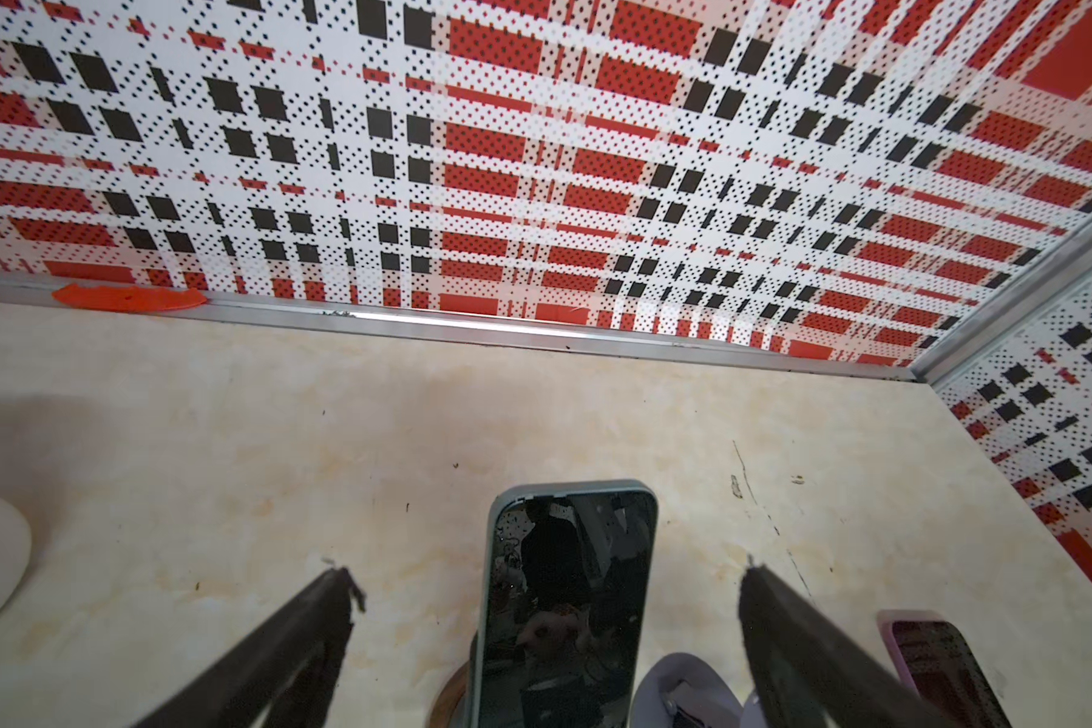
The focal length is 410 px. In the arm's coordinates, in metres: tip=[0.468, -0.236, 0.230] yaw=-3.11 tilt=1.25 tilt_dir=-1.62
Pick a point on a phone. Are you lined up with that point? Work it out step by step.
Phone: pixel (571, 534)
Spot straight below the gripper: (493, 666)
Error right in the image ≈ 0.022 m
Error up in the image ≈ 0.033 m
Image right, in the arm's axes = (cos(yaw), sin(yaw)) = (cos(-3.11), sin(-3.11)) = (-1.000, -0.032)
Image up, in the arm's axes = (-sin(yaw), cos(yaw)) = (0.032, -1.000)
Move = error right · image right + error up · image up = 0.022 · (-1.000, -0.032) + 0.033 · (0.032, -1.000) = (-0.021, -0.034) m
New position = tip + move = (0.468, -0.236) + (-0.021, -0.034) = (0.447, -0.270) m
Distance to move = √((-0.021)² + (-0.034)²) = 0.040 m
Lined up (within 0.02 m)? 0.040 ≥ 0.02, so no
